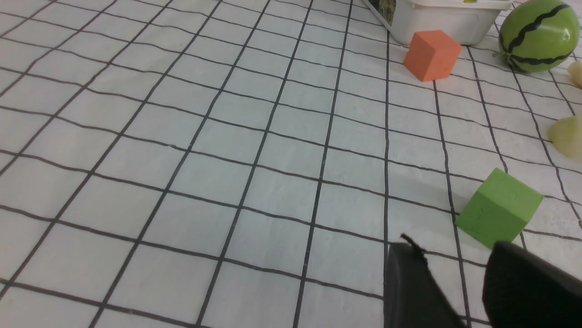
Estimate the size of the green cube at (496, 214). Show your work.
True span ~ 4.8 cm
Edge pixels: (477, 240), (521, 182)
Apparent span = sqrt((521 - 477)**2 + (240 - 182)**2) = 73 px
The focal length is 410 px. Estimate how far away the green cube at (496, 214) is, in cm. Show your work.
Distance = focal length * true span / apparent span = 410 * 4.8 / 73 = 27.0 cm
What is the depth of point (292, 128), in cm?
32.8
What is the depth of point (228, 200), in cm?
26.1
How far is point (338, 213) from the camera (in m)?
0.270
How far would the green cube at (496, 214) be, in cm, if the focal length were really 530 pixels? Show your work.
Distance = focal length * true span / apparent span = 530 * 4.8 / 73 = 34.8 cm
